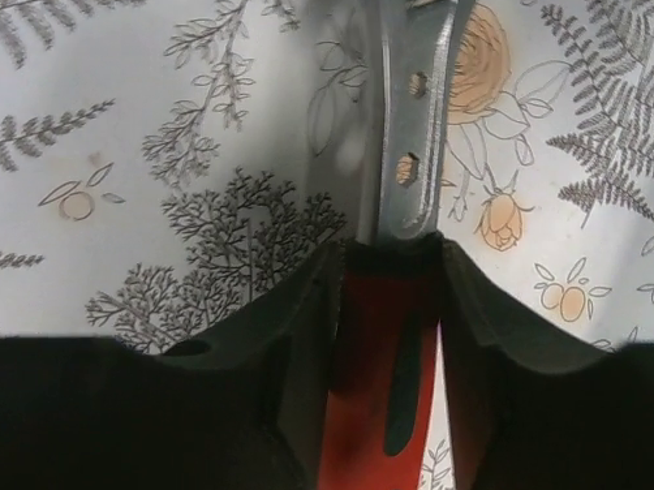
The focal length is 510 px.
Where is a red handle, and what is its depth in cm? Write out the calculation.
Pixel: (379, 402)
Endpoints: (332, 378), (432, 390)
Span in pixels = sqrt((432 - 332)**2 + (390 - 378)**2) = 101 px
True span ~ 2.5 cm
Distance = focal length * true span / span in pixels = 510 * 2.5 / 101 = 12.6 cm
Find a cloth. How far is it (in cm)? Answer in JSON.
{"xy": [171, 80], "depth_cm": 13.5}
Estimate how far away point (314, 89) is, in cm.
14.9
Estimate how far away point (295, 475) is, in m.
0.084
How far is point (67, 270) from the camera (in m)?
0.130
